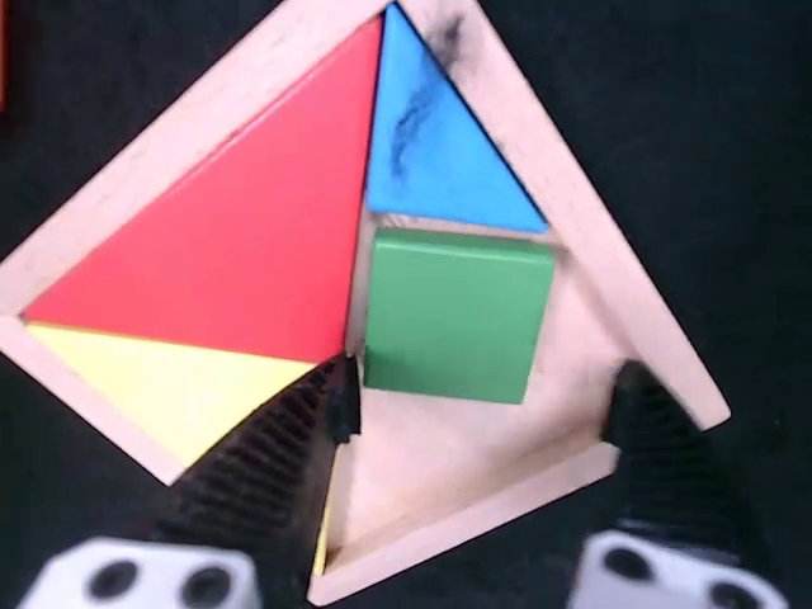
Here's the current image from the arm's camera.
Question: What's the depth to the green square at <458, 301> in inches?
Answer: The green square at <458, 301> appears at a camera distance of 4.5 inches.

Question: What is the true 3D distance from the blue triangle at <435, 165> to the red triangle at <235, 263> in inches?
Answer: A straight line from the blue triangle at <435, 165> to the red triangle at <235, 263> would be 1.8 inches long.

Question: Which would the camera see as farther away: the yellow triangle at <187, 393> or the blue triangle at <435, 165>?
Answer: Of the yellow triangle at <187, 393> and the blue triangle at <435, 165>, the camera is farther from the yellow triangle.

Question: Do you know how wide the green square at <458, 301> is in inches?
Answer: The width across the green square at <458, 301> works out to 1.4 inches.

